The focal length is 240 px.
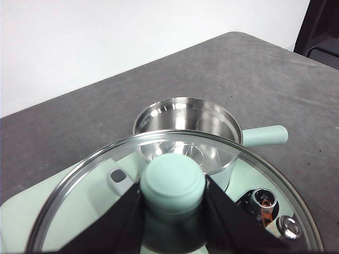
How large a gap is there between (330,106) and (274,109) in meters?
0.151

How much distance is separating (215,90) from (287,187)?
535 mm

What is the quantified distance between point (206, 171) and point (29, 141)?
47.5 cm

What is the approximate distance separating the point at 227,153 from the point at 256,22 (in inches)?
40.49

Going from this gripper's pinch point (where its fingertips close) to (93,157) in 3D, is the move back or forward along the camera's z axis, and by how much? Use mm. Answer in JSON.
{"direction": "forward", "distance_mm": 41}

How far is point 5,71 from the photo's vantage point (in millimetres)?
523

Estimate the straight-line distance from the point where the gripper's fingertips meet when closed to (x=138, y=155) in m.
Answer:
0.060

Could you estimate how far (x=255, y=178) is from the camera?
165 mm

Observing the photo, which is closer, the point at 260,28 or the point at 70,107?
the point at 70,107

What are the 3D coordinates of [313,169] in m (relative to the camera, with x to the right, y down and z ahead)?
(0.274, 0.084, 0.475)

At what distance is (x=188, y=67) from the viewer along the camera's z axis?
29.44 inches

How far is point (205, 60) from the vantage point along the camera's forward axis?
2.572 ft

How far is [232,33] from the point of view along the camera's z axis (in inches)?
37.12

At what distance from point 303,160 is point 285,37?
1027 millimetres

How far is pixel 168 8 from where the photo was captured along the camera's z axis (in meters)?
0.706

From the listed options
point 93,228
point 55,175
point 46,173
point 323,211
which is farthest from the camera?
point 46,173

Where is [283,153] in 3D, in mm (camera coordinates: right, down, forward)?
(229, 56, 504)

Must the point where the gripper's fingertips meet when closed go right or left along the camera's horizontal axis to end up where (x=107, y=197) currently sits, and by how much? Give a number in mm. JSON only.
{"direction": "left", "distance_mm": 44}

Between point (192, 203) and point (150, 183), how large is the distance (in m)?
0.019

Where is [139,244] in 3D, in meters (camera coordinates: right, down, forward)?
(-0.014, 0.048, 0.099)

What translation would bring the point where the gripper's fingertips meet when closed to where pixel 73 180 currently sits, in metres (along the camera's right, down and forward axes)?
(-0.065, 0.005, 0.032)

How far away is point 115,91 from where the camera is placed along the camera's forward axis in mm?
651

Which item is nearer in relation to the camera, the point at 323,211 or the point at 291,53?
the point at 323,211

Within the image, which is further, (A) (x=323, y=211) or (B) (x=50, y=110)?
(B) (x=50, y=110)

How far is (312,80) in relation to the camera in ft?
2.322

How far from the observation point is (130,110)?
0.593 metres

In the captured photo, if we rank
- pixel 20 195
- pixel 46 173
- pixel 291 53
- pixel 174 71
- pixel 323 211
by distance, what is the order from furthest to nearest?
pixel 291 53, pixel 174 71, pixel 46 173, pixel 323 211, pixel 20 195
